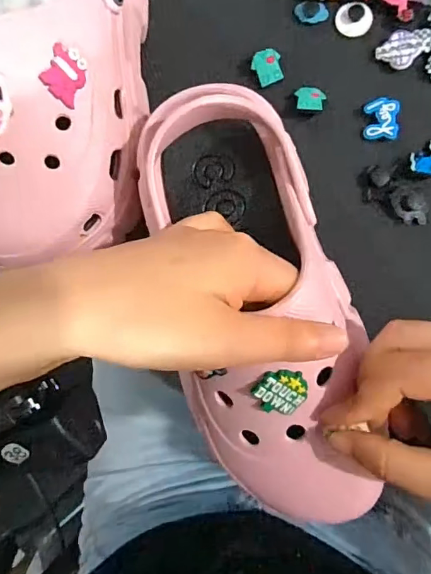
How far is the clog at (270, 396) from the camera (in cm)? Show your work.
Edges: (214, 83), (314, 521)
Physical span ~ 24.1 cm
Span in pixels = sqrt((314 - 214)**2 + (521 - 83)**2) = 449 px
Focal length ~ 450 px
Distance from the camera = focal length * physical span / span in pixels = 450 * 24.1 / 449 = 24.2 cm
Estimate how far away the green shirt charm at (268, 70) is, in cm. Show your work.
Edges: (260, 50), (275, 83)
Physical span ~ 2.6 cm
Span in pixels = sqrt((275 - 260)**2 + (83 - 50)**2) = 36 px
Distance from the camera = focal length * physical span / span in pixels = 450 * 2.6 / 36 = 32.5 cm
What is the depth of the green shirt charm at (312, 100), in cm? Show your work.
Edges: (294, 96), (326, 96)
Physical span ~ 2.2 cm
Span in pixels = 326 - 294 = 32 px
Distance from the camera = focal length * physical span / span in pixels = 450 * 2.2 / 32 = 30.9 cm
